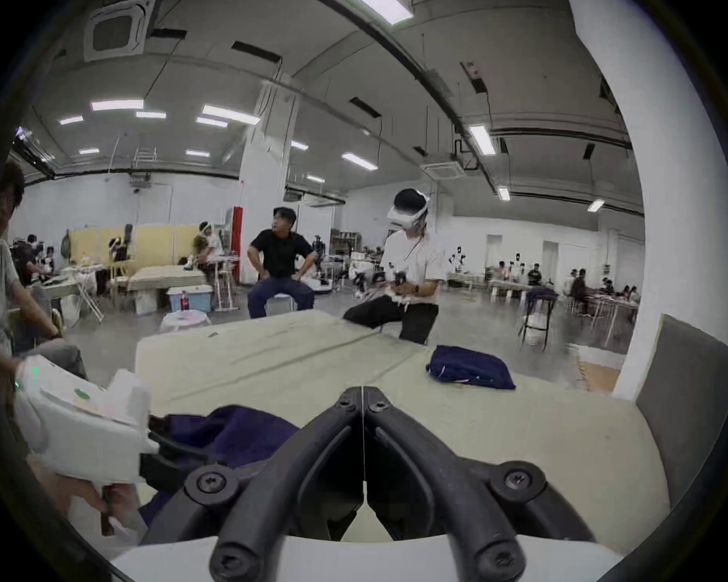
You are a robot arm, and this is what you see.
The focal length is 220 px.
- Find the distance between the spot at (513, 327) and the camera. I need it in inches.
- Somewhere near 122.1 inches.
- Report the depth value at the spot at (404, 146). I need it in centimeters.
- Maybe 733.1 centimeters.
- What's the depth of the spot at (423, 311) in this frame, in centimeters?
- That's 132.4 centimeters.
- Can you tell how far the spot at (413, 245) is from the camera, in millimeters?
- 1412 millimeters from the camera.
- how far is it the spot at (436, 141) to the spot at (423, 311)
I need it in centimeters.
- Somewhere around 787.3 centimeters.
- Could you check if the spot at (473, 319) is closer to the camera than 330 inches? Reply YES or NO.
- YES
